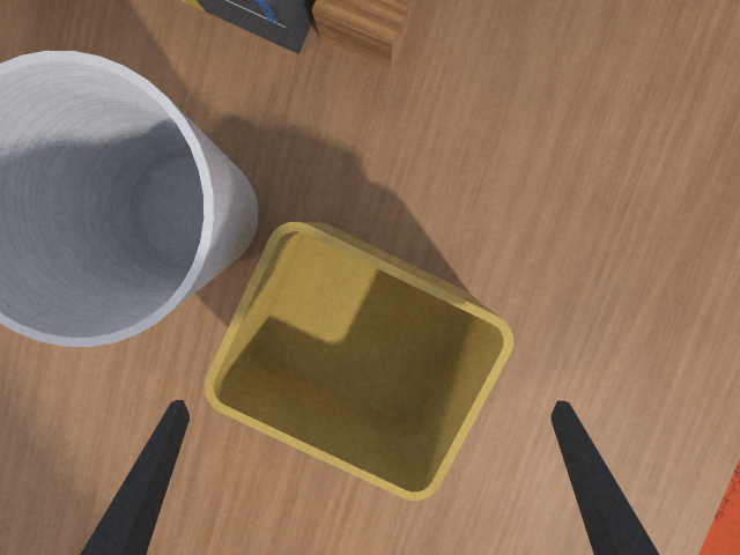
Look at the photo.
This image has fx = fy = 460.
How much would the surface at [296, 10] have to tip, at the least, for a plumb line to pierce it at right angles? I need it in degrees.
90°

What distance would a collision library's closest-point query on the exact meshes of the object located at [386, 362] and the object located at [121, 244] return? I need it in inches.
0.5 inches

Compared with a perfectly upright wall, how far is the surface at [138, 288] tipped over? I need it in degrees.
8°

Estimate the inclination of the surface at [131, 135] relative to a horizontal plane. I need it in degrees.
82°

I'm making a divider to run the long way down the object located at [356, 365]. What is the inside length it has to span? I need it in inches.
3.7 inches

